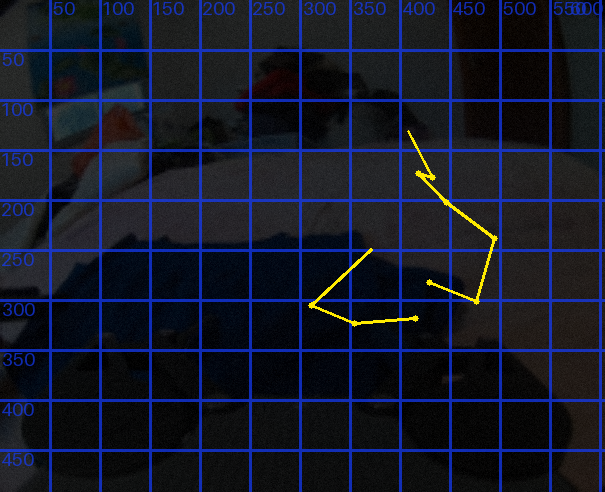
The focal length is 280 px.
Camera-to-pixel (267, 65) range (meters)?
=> ~1.68 m
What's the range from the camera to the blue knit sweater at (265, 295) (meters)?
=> ~0.21 m
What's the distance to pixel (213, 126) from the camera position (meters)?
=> ~2.54 m
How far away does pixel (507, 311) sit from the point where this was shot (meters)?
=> ~0.16 m
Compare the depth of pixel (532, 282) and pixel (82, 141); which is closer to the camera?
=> Pixel (532, 282)
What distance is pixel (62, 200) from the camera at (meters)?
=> ~0.80 m
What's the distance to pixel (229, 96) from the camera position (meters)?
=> ~2.41 m
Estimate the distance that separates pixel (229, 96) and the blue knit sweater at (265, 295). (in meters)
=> ~2.79 m
